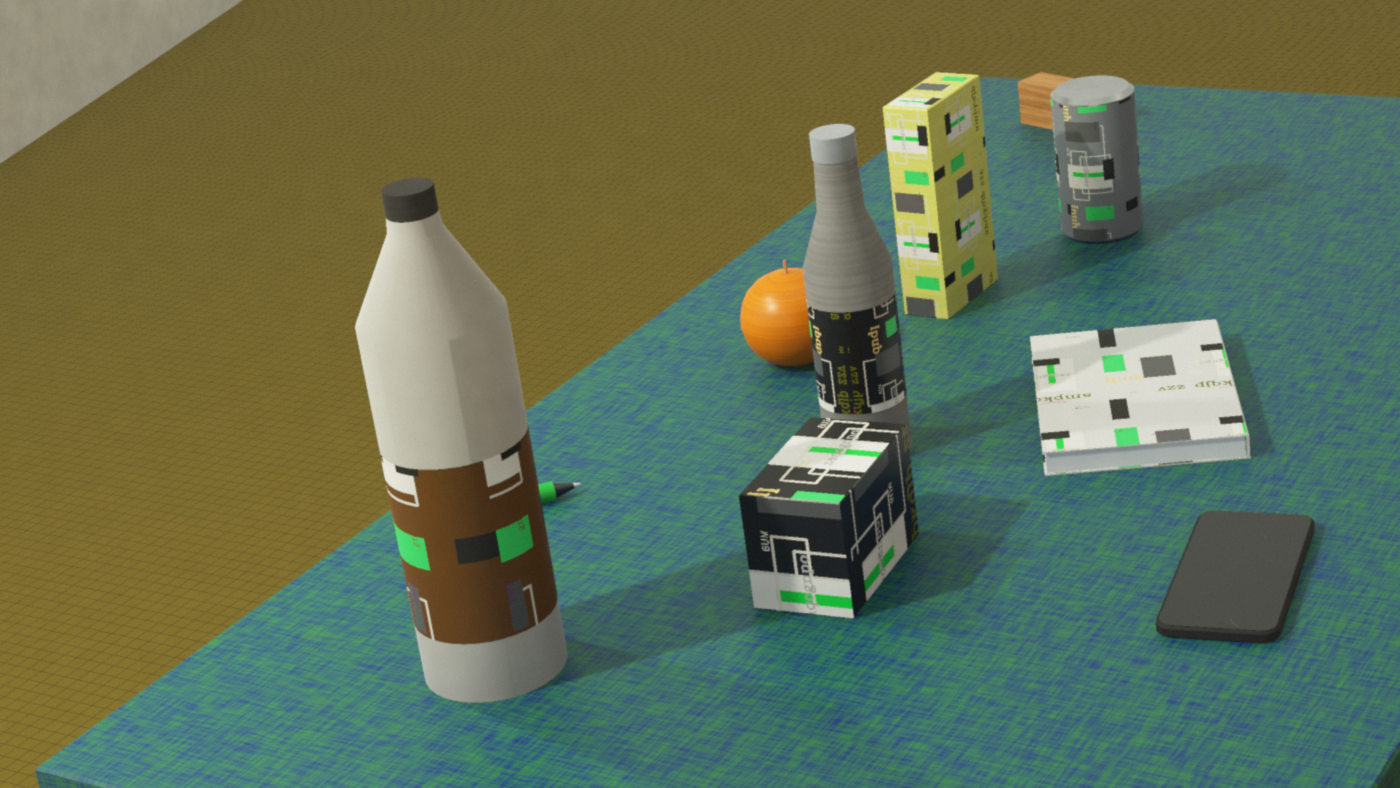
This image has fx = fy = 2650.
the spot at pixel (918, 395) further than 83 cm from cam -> yes
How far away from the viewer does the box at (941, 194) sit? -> 198 cm or so.
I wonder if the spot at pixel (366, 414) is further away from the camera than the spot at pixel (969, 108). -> yes
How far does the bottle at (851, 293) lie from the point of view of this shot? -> I'd estimate 175 cm.
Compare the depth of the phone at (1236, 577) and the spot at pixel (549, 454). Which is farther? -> The spot at pixel (549, 454) is the farther one.
